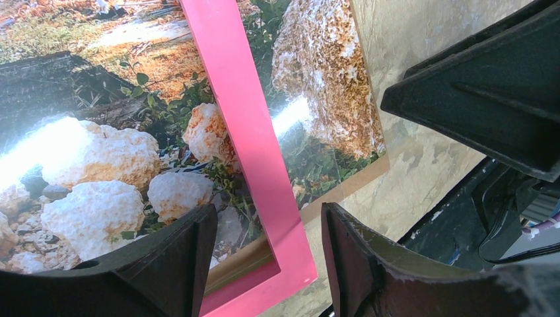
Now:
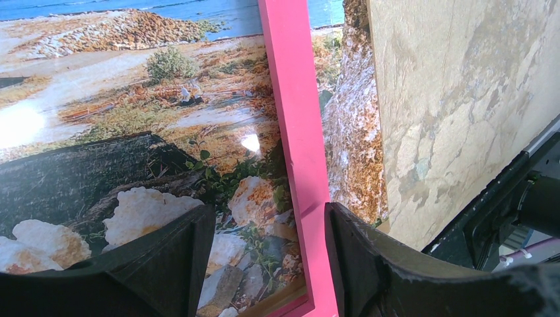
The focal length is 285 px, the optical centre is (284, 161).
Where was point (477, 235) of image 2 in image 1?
[489, 201]
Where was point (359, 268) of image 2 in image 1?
on the gripper
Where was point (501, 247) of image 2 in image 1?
[524, 213]
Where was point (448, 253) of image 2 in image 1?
[454, 223]
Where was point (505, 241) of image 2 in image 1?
[528, 207]
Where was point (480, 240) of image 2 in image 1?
[493, 206]
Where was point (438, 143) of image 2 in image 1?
hidden
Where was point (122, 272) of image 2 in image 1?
on the gripper
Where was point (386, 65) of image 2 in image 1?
out of view
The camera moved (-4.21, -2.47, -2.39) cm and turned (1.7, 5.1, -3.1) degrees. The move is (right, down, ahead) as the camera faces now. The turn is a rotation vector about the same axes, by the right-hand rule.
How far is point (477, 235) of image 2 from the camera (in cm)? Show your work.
In image 1: (489, 201)
Lens distortion: small
Without the rotation = (489, 201) rotated by (-1.7, -5.1, 3.1) degrees = (451, 217)
Shift in x = 451 - 477 = -26 px
Pixels from centre = 451 - 284 = 167 px
Depth = (focal length * move right - pixels from centre * move ahead) / shift = (285 * (-4.21) - 167 * (-2.39)) / (-26) = (-1199.85 - (-399.13)) / (-26) = -800.72 / (-26) = 30.8 cm
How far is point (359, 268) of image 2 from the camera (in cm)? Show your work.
In image 1: it moves with the camera, so can't triangulate
Depth ≈ 9.5 cm
